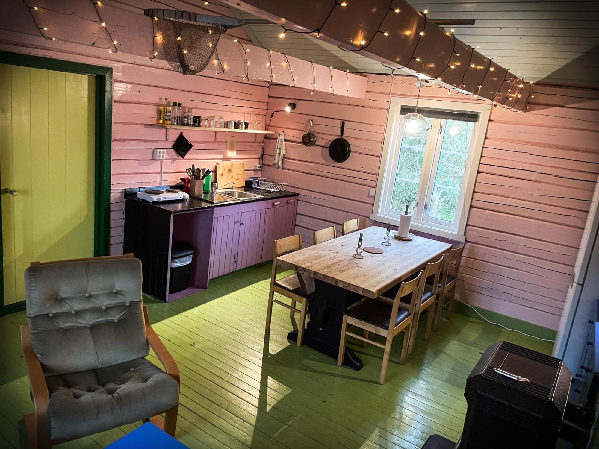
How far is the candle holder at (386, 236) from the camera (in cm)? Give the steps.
Endpoints: (387, 223), (388, 246)
Actual span ≈ 22.1 cm
Apparent span = √((388 - 387)² + (246 - 223)²) = 23 px
Focal length ≈ 460 px
Depth = focal length · actual span / apparent span = 460 · 22.1 / 23 = 442.0 cm
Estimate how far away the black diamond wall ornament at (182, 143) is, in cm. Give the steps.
Endpoints: (187, 139), (176, 153)
Actual span ≈ 19.6 cm
Apparent span = √((187 - 176)² + (153 - 139)²) = 18 px
Depth = focal length · actual span / apparent span = 460 · 19.6 / 18 = 500.9 cm
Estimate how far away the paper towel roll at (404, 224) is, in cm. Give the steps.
Endpoints: (406, 214), (402, 237)
Actual span ≈ 23.4 cm
Apparent span = √((406 - 402)² + (237 - 214)²) = 23 px
Depth = focal length · actual span / apparent span = 460 · 23.4 / 23 = 468.0 cm
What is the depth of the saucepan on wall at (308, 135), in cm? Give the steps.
Endpoints: (309, 121), (314, 145)
Actual span ≈ 30.3 cm
Apparent span = √((314 - 309)² + (145 - 121)²) = 25 px
Depth = focal length · actual span / apparent span = 460 · 30.3 / 25 = 557.5 cm
